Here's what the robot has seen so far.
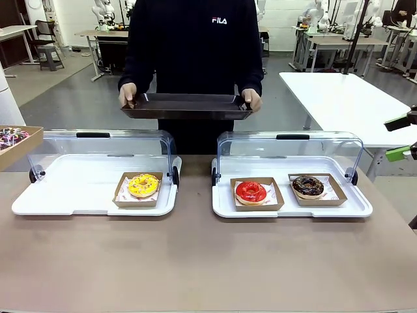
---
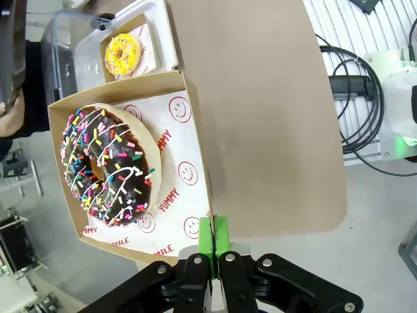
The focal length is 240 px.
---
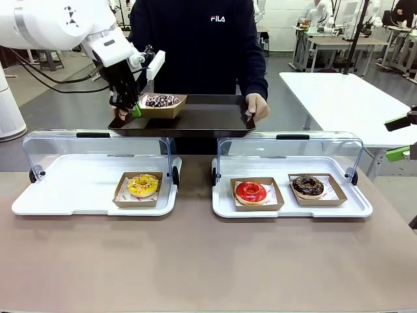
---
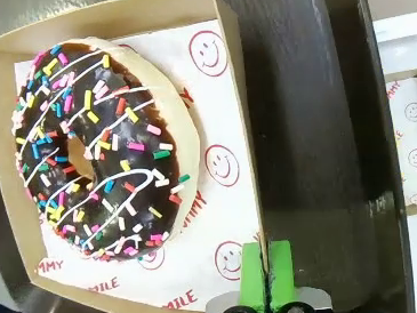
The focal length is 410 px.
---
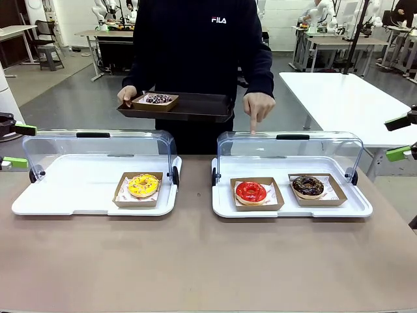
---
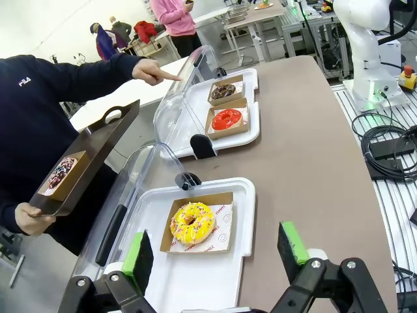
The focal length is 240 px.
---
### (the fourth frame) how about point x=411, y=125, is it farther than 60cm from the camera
No.

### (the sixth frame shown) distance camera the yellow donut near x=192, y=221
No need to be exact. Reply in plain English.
The depth of the yellow donut near x=192, y=221 is 48cm.

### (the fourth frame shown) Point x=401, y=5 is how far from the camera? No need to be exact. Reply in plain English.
Point x=401, y=5 sits 33cm from the camera.

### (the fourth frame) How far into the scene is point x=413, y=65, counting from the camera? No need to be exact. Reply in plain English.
The estimated depth of point x=413, y=65 from the camera is 33cm.

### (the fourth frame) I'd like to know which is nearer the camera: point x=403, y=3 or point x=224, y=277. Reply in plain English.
Between point x=224, y=277 and point x=403, y=3, the nearer to the camera turns out to be point x=224, y=277.

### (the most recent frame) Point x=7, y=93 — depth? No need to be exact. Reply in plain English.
The camera sees point x=7, y=93 at a depth of 44cm.

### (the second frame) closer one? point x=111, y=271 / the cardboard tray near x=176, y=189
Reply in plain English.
Of point x=111, y=271 and the cardboard tray near x=176, y=189, the camera is closer to the cardboard tray near x=176, y=189.

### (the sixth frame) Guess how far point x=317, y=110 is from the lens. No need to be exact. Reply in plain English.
From the look of it, point x=317, y=110 is 61cm from the camera.

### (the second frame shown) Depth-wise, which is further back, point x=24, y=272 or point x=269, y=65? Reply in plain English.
Comparing how far point x=24, y=272 and point x=269, y=65 are from the camera, the farther is point x=24, y=272.

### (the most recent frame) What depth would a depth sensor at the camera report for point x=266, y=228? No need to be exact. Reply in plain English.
Point x=266, y=228 has a depth from the camera of 43cm.

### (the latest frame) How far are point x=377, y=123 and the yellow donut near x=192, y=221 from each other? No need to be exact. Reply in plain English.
A string stretched from point x=377, y=123 to the yellow donut near x=192, y=221 would measure 68cm.

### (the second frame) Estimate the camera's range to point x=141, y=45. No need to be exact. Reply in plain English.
The camera sees point x=141, y=45 at a depth of 44cm.

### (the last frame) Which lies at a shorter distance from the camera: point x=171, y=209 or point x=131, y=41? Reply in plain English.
Of point x=171, y=209 and point x=131, y=41, nearest the camera position is point x=171, y=209.

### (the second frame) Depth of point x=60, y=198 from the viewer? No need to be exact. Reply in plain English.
Point x=60, y=198 sits 233cm from the camera.

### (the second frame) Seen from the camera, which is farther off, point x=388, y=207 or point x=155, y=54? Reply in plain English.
Comparing point x=388, y=207 with point x=155, y=54, the object at greater depth is point x=388, y=207.

